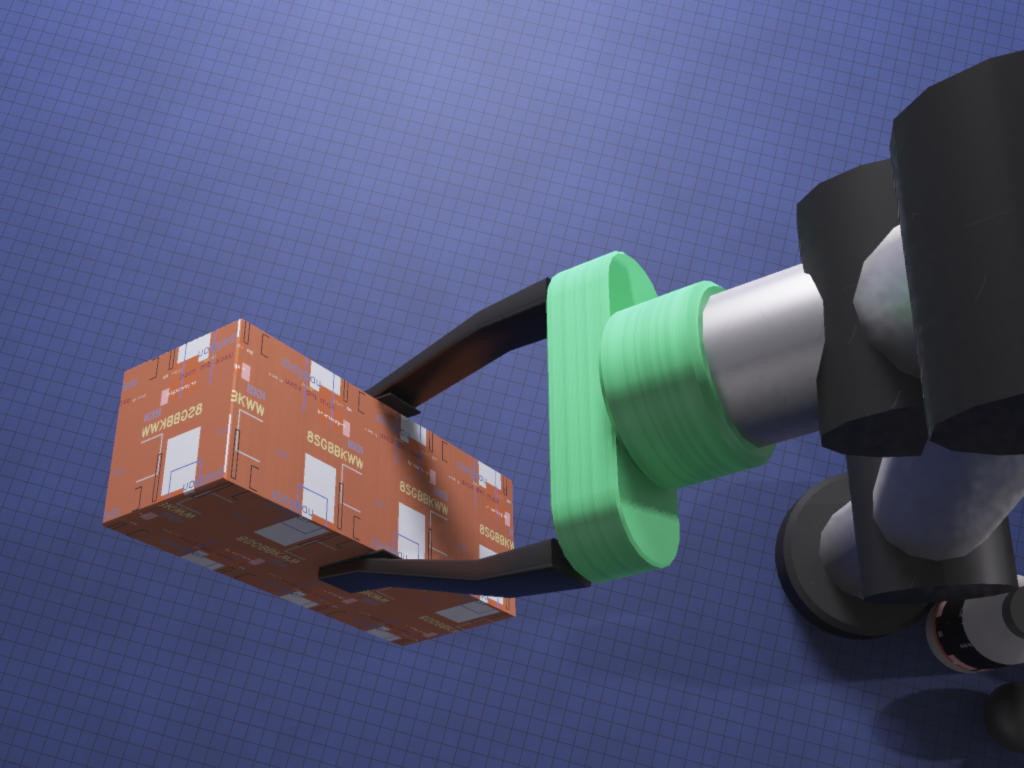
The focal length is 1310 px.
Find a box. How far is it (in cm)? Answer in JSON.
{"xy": [299, 483], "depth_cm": 52.9}
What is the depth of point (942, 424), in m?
0.331
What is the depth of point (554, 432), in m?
0.504
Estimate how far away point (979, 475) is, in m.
0.465
